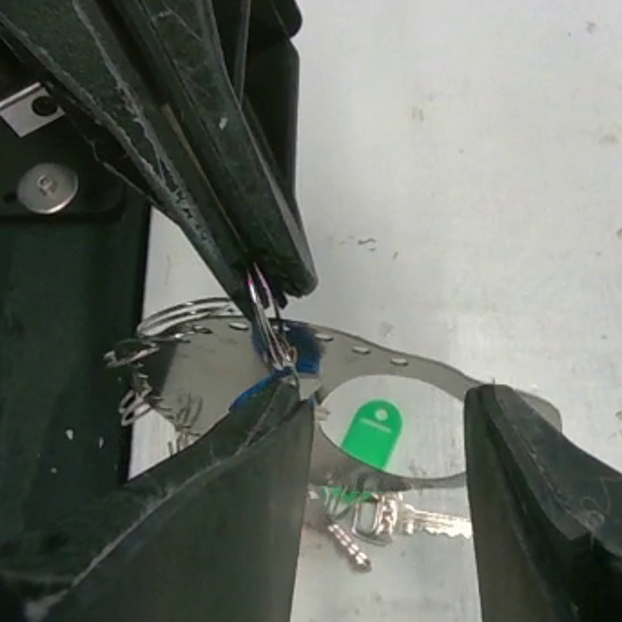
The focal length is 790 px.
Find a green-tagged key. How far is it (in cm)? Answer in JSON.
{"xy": [370, 439], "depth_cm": 35.6}
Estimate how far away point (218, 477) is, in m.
0.096
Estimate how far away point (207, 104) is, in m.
0.137
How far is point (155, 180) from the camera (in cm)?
14.0
